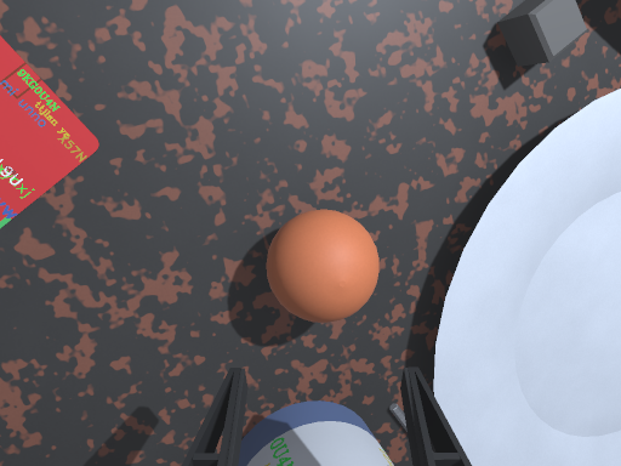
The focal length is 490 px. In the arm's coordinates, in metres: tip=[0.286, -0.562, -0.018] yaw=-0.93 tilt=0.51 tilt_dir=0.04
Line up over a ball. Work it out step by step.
Ball: pixel (323, 266)
Where the gripper would land: (276, 303)
Error right in the image ≈ 0.007 m
Error up in the image ≈ 0.026 m
Image right, in the arm's axes = (cos(yaw), sin(yaw)) = (cos(-0.93), sin(-0.93)) = (0.598, -0.802)
Image up, in the arm's axes = (-sin(yaw), cos(yaw)) = (0.802, 0.598)
Move = error right × image right + error up × image up = 0.007 × (0.598, -0.802) + 0.026 × (0.802, 0.598) = (0.025, 0.010) m
Target = tip + move = (0.286, -0.562) + (0.025, 0.010) = (0.311, -0.552) m
Distance to move = √(0.025² + 0.010²) = 0.027 m
Lined up before moving (within 0.02 m)? 0.027 ≥ 0.02, so no
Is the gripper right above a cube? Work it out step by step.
Cube: pixel (541, 29)
Where the gripper would land: (276, 303)
Error right in the image ≈ 0.097 m
Error up in the image ≈ 0.101 m
Image right, in the arm's axes = (cos(yaw), sin(yaw)) = (cos(-0.93), sin(-0.93)) = (0.598, -0.802)
Image up, in the arm's axes = (-sin(yaw), cos(yaw)) = (0.802, 0.598)
Move = error right × image right + error up × image up = 0.097 × (0.598, -0.802) + 0.101 × (0.802, 0.598) = (0.139, -0.017) m
Target = tip + move = (0.286, -0.562) + (0.139, -0.017) = (0.425, -0.579) m
Distance to move = √(0.139² + (-0.017)²) = 0.140 m
Lined up (within 0.02 m)? 0.140 ≥ 0.02, so no
